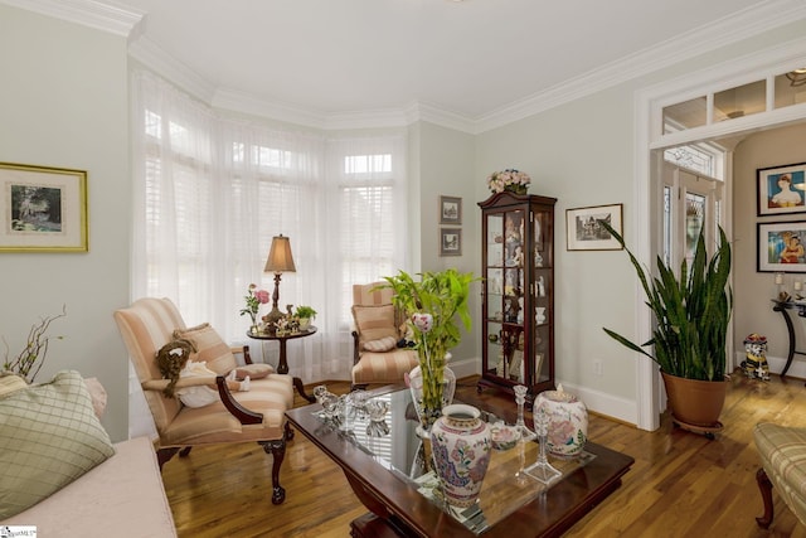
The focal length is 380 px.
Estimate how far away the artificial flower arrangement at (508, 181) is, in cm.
337.9
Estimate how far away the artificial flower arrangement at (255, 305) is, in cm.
330.3
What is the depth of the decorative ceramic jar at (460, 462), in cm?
122.7
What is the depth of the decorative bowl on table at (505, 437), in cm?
157.3
